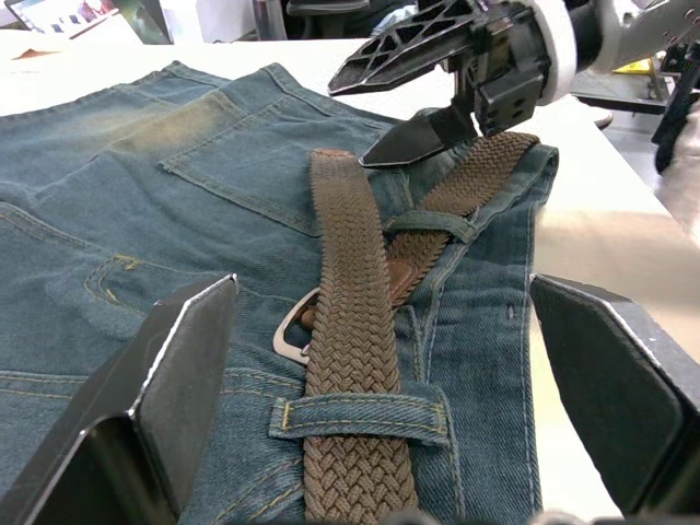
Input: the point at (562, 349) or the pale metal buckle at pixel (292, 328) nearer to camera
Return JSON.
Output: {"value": "point at (562, 349)"}
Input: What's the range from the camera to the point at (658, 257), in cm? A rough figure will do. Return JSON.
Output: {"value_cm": 25}
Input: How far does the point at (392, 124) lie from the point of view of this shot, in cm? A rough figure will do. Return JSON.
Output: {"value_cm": 37}
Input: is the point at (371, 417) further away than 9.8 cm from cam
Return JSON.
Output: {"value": true}
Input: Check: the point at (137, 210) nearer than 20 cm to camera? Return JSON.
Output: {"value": false}
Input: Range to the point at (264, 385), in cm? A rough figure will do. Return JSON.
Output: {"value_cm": 17}
